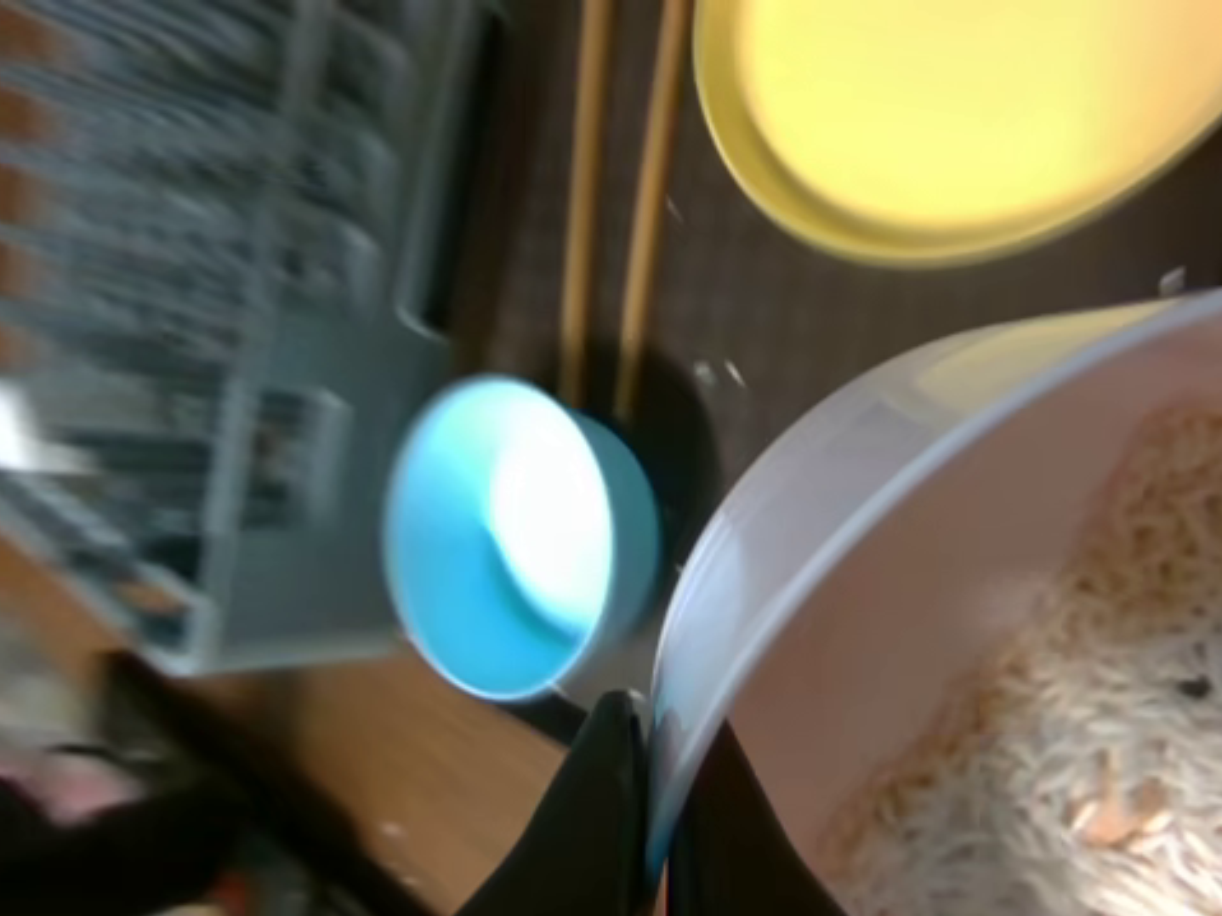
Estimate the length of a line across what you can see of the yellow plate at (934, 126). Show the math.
Actual size ≈ 14.9 cm
Edges: (713, 132), (1202, 132)
Apparent size = 1202 - 713 = 489 px
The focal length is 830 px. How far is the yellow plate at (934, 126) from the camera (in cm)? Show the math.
Depth = focal length × actual size / apparent size = 830 × 14.9 / 489 = 25.3 cm
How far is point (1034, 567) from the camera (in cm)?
12.1
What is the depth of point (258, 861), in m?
0.445
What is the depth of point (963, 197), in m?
0.258
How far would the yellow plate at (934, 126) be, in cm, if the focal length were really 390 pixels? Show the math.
Depth = focal length × actual size / apparent size = 390 × 14.9 / 489 = 11.9 cm
